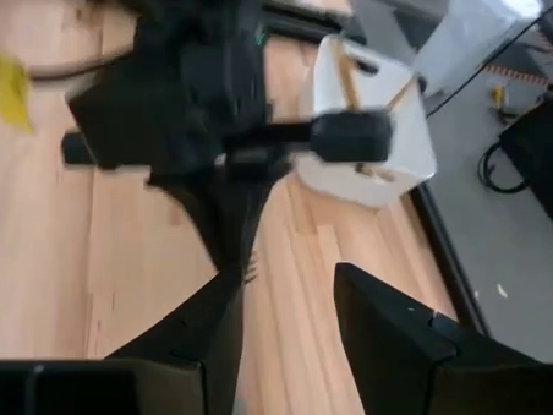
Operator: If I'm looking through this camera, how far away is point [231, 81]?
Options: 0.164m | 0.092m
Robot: 0.164m
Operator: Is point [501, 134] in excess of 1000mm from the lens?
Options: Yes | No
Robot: Yes
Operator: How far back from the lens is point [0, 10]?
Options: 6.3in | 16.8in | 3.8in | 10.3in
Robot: 16.8in
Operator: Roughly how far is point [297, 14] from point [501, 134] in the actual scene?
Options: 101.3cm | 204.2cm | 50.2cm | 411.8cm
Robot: 204.2cm
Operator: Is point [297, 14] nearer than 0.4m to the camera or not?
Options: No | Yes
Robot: No
